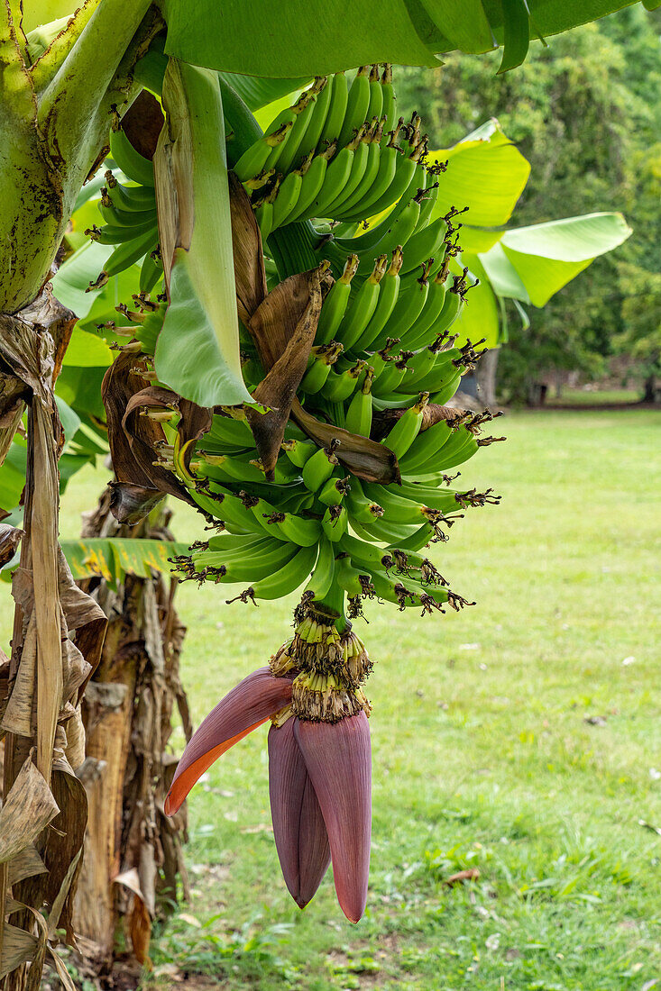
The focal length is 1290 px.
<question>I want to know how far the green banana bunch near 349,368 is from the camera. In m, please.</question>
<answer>about 1.67 meters</answer>
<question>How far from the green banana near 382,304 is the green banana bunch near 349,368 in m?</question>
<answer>about 0.11 meters</answer>
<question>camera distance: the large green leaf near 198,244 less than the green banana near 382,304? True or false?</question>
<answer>true</answer>
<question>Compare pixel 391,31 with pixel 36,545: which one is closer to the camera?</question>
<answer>pixel 391,31</answer>
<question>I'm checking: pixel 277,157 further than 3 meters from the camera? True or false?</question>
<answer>false</answer>
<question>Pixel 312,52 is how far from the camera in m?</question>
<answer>about 1.49 meters</answer>
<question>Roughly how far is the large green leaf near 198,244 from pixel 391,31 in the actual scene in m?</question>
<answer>about 0.33 meters</answer>
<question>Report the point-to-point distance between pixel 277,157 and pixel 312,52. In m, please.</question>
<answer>about 0.14 meters</answer>
